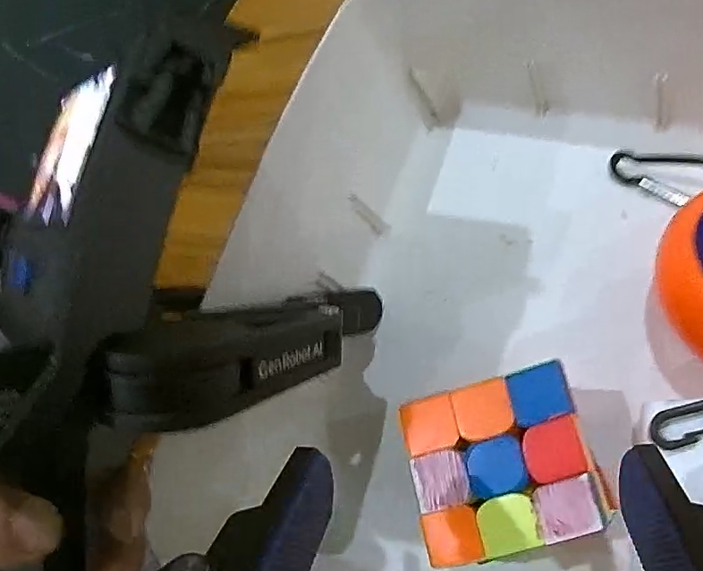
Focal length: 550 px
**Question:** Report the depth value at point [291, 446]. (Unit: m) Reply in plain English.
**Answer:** The estimated depth of point [291, 446] from the camera is 0.250 m.

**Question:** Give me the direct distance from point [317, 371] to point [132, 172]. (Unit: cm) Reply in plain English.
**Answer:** The 3D distance between point [317, 371] and point [132, 172] comes to 7.9 cm.

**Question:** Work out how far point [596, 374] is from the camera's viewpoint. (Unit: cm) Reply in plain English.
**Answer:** Point [596, 374] has a depth from the camera of 21.6 cm.

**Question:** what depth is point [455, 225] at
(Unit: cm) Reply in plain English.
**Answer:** The depth of point [455, 225] is 27.0 cm.

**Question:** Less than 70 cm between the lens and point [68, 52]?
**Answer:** Yes.

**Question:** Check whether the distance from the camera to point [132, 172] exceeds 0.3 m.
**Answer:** No.

